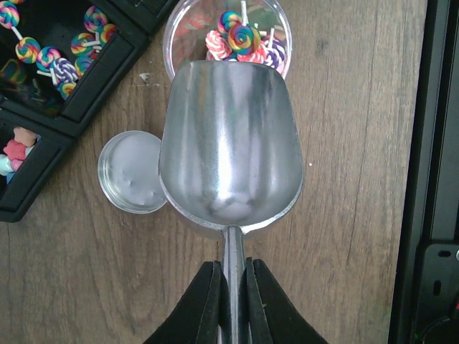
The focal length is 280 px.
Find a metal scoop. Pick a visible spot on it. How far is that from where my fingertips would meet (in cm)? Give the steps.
Where the fingertips would meet: pixel (234, 276), depth ≈ 9.5 cm
Metal scoop: pixel (232, 161), depth ≈ 10.7 cm
Forward = object depth - fingertip depth = 10.7 - 9.5 = 1.2 cm
Right of the fingertips ≈ -0.1 cm
Down from the fingertips ≈ -4.0 cm
Straight-line distance = sqrt(forward^2 + right^2 + down^2) = sqrt(1.2^2 + (-0.1)^2 + (-4.0)^2) = 4.2 cm
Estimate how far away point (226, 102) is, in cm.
11.4
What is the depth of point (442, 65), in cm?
24.8
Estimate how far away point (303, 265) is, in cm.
29.2
